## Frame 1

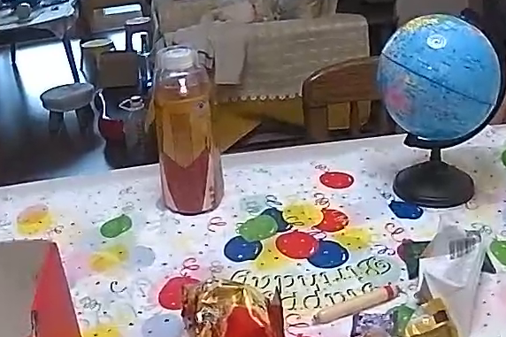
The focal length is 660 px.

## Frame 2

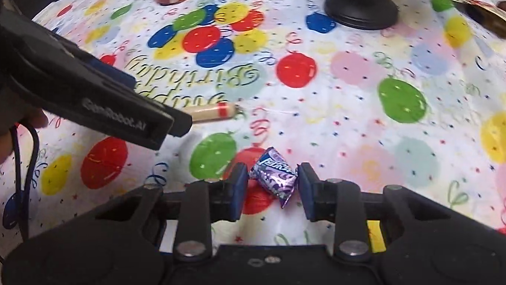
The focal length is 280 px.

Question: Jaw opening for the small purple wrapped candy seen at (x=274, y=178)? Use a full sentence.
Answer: From the image, the width of the small purple wrapped candy seen at (x=274, y=178) is estimated at 19 millimeters.

